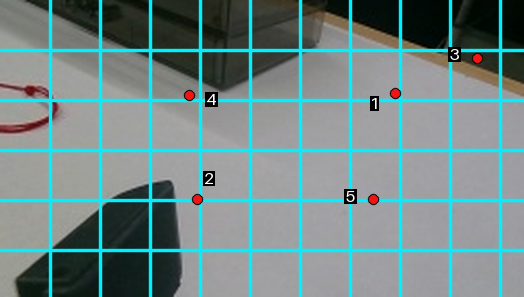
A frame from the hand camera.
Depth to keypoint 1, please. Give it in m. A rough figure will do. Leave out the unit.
0.34
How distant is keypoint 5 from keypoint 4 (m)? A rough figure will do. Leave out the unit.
0.14
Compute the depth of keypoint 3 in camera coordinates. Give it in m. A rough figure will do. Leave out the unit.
1.64
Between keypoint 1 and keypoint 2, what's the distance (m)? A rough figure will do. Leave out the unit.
0.20
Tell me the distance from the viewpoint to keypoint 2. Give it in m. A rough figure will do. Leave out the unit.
0.21
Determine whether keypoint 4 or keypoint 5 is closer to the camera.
keypoint 5
